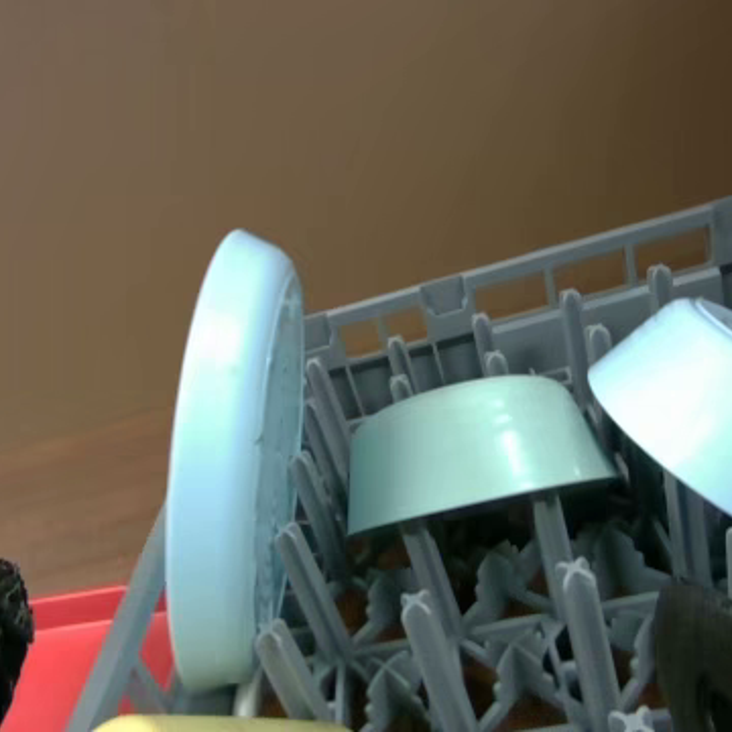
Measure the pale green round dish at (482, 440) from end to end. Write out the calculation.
True size ≈ 10.0 cm
Edge pixels: (350, 470), (585, 421)
Size in pixels = √((585 − 350)² + (470 − 421)²) = 240 px
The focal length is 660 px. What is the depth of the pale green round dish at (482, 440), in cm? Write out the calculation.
Distance from the camera = focal length × true size / size in pixels = 660 × 10.0 / 240 = 27.5 cm
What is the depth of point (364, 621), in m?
0.329
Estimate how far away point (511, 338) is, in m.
0.444
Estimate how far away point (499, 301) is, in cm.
45.9
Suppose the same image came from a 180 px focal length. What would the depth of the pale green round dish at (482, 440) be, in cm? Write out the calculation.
Distance from the camera = focal length × true size / size in pixels = 180 × 10.0 / 240 = 7.5 cm
